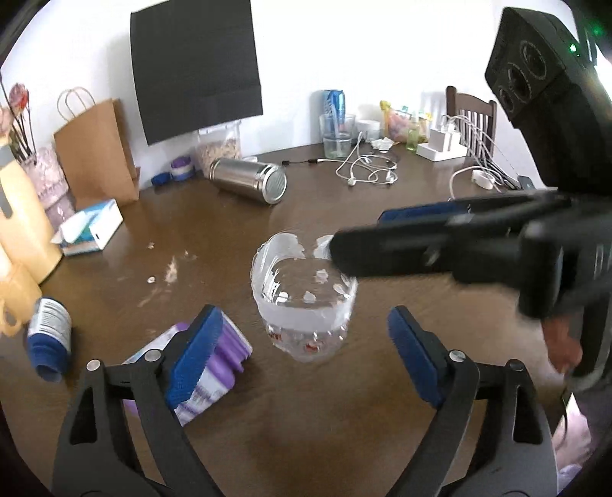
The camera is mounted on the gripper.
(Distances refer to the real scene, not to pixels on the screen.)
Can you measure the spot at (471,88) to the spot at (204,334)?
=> 53.3 inches
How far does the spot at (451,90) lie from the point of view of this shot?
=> 23.6 inches
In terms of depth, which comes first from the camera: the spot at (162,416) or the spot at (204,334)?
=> The spot at (162,416)
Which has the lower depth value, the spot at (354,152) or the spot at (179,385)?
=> The spot at (179,385)
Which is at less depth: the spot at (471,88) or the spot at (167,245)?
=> The spot at (167,245)
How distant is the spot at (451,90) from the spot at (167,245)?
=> 38.5 inches
